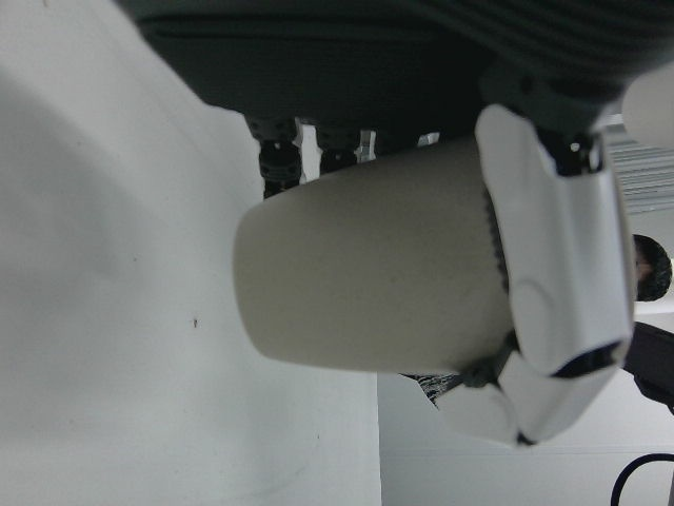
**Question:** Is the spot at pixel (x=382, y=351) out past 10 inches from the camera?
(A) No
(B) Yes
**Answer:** (A)

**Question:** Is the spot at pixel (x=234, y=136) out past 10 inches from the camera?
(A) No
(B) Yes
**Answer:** (B)

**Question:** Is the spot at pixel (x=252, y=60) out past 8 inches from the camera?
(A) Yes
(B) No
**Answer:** (B)

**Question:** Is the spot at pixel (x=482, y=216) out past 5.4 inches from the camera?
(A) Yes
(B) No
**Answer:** (B)

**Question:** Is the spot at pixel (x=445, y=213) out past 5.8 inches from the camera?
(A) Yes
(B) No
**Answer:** (B)

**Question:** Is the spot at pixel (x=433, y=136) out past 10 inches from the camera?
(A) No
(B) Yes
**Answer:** (A)

